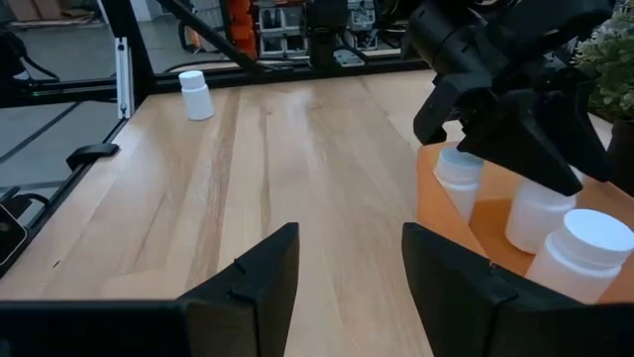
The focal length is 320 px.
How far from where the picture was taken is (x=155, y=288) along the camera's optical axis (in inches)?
10.04

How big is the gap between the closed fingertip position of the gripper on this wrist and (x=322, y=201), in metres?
0.227

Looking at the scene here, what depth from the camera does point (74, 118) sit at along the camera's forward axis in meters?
2.553

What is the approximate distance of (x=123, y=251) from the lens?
28.9 cm

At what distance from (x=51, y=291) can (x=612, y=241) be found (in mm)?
396

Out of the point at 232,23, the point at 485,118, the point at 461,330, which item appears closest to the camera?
the point at 461,330

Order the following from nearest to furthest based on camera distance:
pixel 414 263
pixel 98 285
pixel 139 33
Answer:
pixel 414 263
pixel 98 285
pixel 139 33

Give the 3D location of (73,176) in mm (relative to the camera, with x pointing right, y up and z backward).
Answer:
(-306, 6, -396)

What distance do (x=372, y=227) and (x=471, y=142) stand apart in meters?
0.116

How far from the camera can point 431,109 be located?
219mm

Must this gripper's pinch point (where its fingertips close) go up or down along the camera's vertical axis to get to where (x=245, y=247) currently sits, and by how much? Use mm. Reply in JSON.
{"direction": "down", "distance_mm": 42}

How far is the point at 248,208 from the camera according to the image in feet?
1.089

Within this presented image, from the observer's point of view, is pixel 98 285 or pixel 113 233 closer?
pixel 98 285

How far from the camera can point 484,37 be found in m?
0.227

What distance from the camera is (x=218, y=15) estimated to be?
91.98 inches

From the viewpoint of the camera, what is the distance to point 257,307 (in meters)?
0.059

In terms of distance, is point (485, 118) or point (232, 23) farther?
point (232, 23)

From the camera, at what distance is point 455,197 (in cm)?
25.5

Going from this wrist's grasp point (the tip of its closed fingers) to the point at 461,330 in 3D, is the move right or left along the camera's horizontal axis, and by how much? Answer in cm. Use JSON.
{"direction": "right", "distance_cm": 2.1}

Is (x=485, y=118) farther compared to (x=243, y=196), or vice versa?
(x=243, y=196)

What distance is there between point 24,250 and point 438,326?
372mm

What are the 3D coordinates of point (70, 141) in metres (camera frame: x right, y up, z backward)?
(-1.737, 0.275, -2.219)

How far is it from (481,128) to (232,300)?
8.87 inches

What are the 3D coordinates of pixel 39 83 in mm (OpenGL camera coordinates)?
(-541, 187, -613)

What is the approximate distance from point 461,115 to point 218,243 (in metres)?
0.231

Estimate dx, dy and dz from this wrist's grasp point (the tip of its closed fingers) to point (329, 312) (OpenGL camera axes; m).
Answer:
(-0.002, -0.078, -0.124)

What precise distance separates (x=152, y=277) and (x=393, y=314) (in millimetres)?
197
